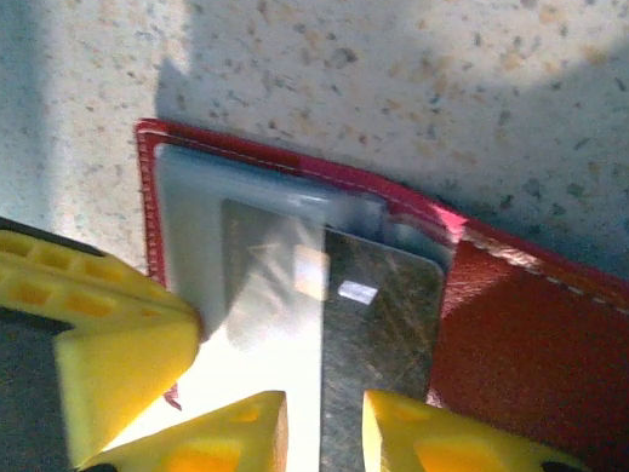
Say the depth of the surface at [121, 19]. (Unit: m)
The surface at [121, 19] sits about 0.130 meters away.
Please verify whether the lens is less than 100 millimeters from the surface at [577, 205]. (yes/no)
Yes.
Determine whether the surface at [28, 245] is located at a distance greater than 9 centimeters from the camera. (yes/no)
Yes.
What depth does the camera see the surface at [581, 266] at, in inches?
Its depth is about 2.7 inches.
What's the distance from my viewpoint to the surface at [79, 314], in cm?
The depth is 10.5 centimeters.
